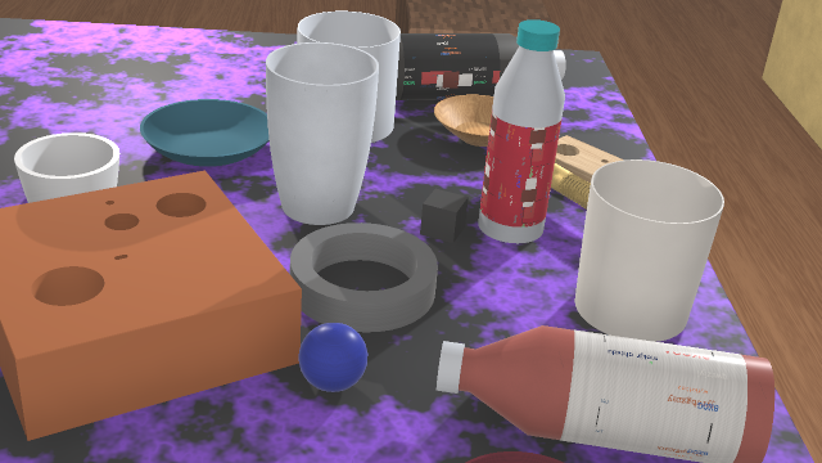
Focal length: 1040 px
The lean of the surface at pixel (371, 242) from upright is 0 degrees.
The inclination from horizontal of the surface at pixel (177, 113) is 50 degrees.
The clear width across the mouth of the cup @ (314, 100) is 3.2in.
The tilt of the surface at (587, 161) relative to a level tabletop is 0 degrees.
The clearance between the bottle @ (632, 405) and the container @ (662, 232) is 2.6in.
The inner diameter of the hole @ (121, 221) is 0.9in.
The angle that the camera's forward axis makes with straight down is 59 degrees.
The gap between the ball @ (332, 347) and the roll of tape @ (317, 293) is 1.4in.
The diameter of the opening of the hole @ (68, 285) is 1.7in.
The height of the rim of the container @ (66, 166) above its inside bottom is 1.3in.
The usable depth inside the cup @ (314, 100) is 4.7in.
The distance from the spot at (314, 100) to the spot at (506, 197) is 6.6in.
